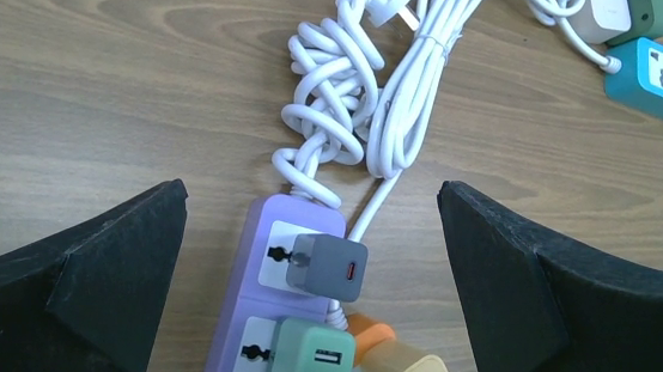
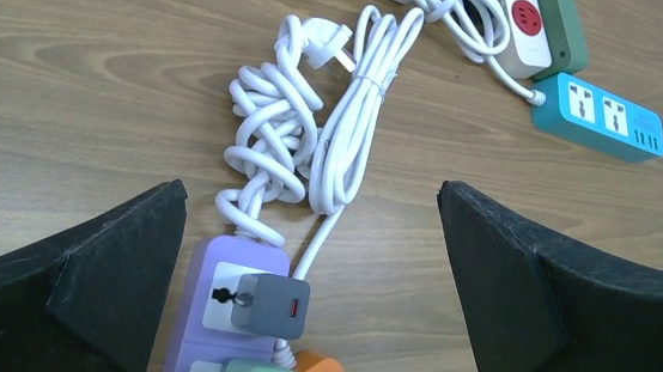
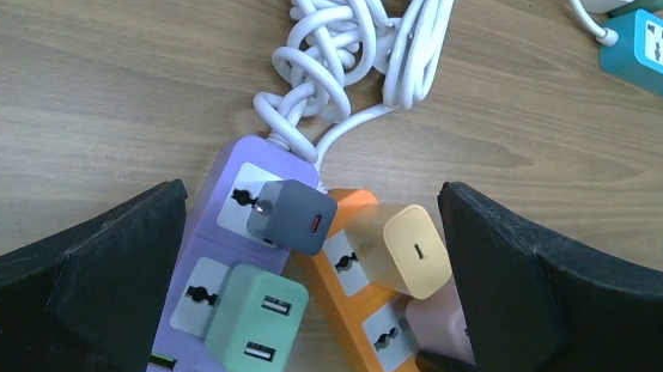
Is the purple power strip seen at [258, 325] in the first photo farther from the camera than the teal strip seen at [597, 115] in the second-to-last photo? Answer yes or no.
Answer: no
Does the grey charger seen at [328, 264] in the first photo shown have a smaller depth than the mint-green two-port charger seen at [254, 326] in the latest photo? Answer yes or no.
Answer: no
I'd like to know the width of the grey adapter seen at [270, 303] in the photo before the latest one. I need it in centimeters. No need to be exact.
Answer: about 4 centimetres
